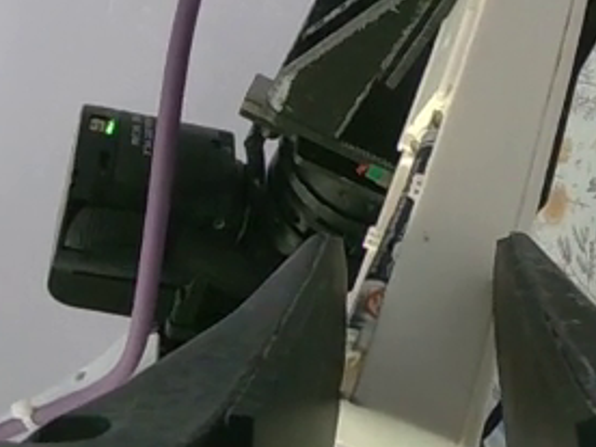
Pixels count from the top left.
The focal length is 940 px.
**Question:** I want to know how far pixel (299, 232) is from the camera.
**Answer:** Looks like 0.319 m.

**Question:** Identify the one closer to the camera: pixel (502, 206) or pixel (42, 374).
**Answer:** Pixel (502, 206) is closest.

**Question:** Do you think pixel (532, 322) or pixel (5, 37) is closer to the camera?
**Answer:** Pixel (532, 322) is closer to the camera.

**Question:** Give the depth of pixel (195, 169) relative to the camera.
**Answer:** Close to 0.318 m.

**Question:** what's the real distance pixel (42, 374) to pixel (5, 37)
**Answer:** Roughly 0.266 m.

**Question:** Using depth, how far is pixel (299, 232) from pixel (307, 299)?
**Answer:** Looks like 0.204 m.

**Question:** At what distance from the camera does pixel (307, 299) appear?
**Answer:** I'd say 0.115 m.

